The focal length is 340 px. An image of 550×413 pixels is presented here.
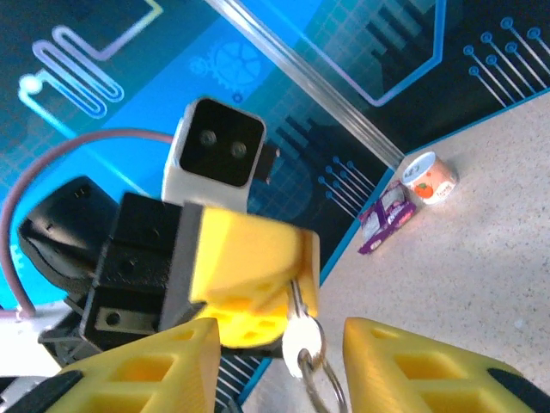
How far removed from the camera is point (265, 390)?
63.5cm

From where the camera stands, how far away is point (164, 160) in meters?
0.763

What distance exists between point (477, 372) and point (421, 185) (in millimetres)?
561

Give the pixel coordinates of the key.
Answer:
[301,342]

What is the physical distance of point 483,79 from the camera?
632mm

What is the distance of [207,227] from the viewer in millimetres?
110

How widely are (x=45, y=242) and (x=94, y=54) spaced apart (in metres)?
0.719

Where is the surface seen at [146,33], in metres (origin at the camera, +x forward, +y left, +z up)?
(0.796, 0.310, 0.422)

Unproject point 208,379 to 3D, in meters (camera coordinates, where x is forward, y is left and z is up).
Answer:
(0.082, 0.017, -0.041)

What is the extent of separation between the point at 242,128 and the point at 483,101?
2.196ft

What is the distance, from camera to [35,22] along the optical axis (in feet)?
2.378

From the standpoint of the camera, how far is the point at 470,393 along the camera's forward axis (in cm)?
5.8

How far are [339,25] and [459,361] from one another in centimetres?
80.6

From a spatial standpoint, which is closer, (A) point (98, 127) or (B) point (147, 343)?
(B) point (147, 343)

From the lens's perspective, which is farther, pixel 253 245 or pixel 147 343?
pixel 253 245

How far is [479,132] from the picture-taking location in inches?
24.90

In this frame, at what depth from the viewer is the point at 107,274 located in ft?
0.482

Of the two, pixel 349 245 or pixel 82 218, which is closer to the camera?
pixel 82 218
